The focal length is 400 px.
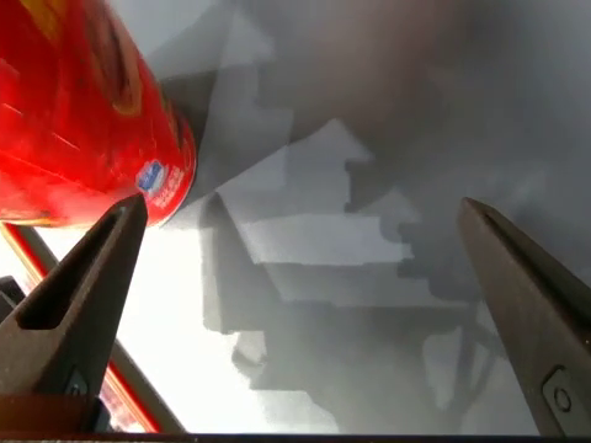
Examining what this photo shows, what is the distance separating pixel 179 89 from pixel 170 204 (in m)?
0.062

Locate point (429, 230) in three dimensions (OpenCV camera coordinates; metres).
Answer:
(0.060, 0.004, 0.184)

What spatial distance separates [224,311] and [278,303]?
0.078ft

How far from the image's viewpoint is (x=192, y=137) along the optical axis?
18.1 centimetres

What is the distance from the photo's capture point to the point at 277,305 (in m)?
0.175

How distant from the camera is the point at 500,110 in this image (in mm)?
194

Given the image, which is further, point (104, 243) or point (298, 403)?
point (298, 403)

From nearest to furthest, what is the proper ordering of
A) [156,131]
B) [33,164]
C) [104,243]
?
[33,164] → [104,243] → [156,131]

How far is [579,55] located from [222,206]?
7.36 inches

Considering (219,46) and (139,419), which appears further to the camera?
(219,46)

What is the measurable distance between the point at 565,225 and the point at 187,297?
0.173 m

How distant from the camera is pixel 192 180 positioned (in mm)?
179

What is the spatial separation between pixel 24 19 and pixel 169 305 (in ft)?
0.421

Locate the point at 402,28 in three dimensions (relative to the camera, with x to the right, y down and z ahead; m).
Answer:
(0.052, -0.094, 0.197)

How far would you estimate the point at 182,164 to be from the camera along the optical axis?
159mm

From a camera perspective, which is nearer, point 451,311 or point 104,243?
point 104,243

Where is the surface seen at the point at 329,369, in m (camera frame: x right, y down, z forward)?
(0.014, 0.063, 0.172)

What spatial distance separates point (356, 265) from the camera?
0.180 meters

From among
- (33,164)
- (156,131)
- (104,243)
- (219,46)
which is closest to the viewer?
(33,164)

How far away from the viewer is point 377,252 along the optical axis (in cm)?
18.1

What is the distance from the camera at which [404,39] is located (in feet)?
0.645

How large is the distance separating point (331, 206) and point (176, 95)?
9.0 cm

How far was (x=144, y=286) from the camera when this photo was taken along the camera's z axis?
0.173 m
